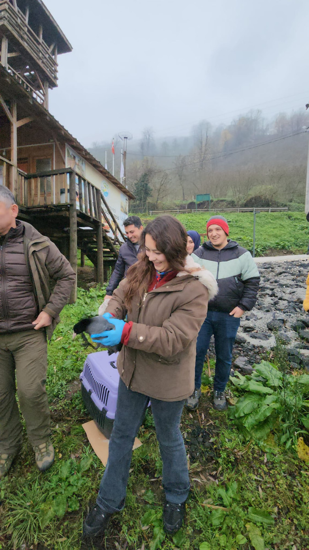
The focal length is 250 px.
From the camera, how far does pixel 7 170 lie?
6.54m

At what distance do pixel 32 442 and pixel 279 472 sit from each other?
2.03 m

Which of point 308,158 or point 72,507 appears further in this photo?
point 308,158

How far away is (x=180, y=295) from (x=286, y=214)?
29.6 meters

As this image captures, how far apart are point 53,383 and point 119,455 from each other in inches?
77.5

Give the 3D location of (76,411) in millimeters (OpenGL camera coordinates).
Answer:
(-856, -1503, -2701)

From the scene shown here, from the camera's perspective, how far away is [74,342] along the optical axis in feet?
14.6

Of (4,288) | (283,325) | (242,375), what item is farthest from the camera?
(283,325)

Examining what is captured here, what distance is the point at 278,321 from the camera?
530 cm

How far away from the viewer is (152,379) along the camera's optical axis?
1.44 meters

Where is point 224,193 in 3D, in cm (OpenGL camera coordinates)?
(1101, 1276, -3834)

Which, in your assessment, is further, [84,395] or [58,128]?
[58,128]

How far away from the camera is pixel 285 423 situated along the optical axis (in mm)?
2209

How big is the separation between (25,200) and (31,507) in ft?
24.4

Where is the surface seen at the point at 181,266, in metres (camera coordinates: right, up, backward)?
(0.16, 0.05, -1.42)

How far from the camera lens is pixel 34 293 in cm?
199

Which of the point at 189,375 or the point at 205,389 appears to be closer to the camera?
the point at 189,375

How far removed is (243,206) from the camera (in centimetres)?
3247

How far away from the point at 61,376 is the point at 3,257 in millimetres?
2065

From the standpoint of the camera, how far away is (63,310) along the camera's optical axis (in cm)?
592

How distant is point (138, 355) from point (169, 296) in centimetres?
43

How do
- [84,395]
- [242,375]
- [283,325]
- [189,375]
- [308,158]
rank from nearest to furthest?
1. [189,375]
2. [84,395]
3. [242,375]
4. [283,325]
5. [308,158]

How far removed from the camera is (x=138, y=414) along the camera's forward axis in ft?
5.10
